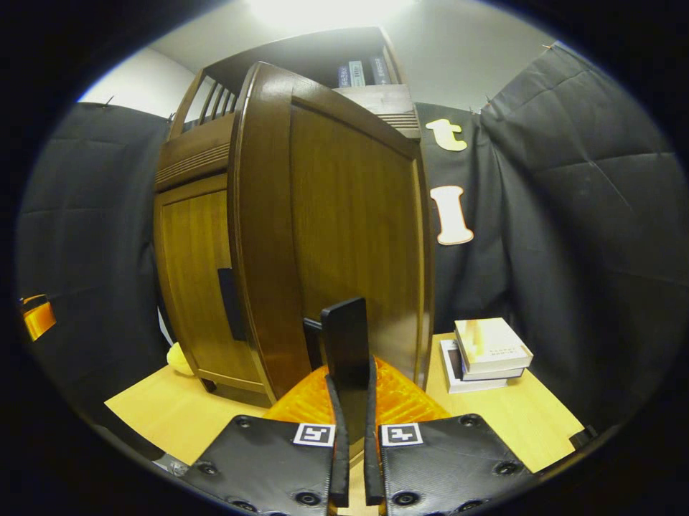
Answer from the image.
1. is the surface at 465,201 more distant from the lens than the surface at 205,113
yes
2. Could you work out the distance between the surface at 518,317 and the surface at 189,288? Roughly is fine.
Somewhere around 118 cm.
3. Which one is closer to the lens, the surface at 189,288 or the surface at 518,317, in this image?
The surface at 189,288, by the look of it.
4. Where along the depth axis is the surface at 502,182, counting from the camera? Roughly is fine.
That's 92 cm.
